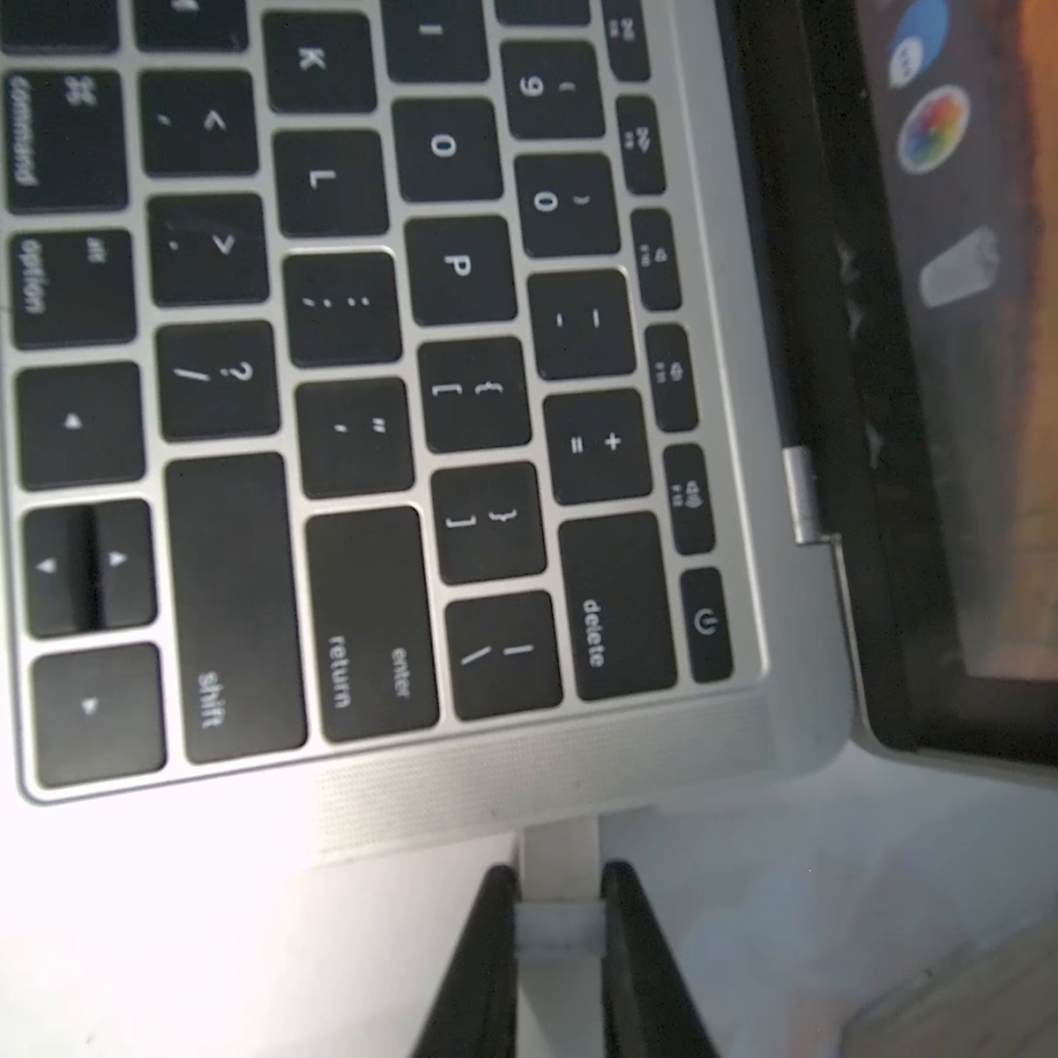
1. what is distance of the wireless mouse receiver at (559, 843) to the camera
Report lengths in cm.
About 9.1 cm.
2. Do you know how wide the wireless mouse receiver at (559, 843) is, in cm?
Looks like 1.3 cm.
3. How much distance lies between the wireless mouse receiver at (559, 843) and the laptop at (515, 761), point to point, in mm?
It's about 15 mm.
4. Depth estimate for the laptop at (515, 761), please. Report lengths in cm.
8.8 cm or so.
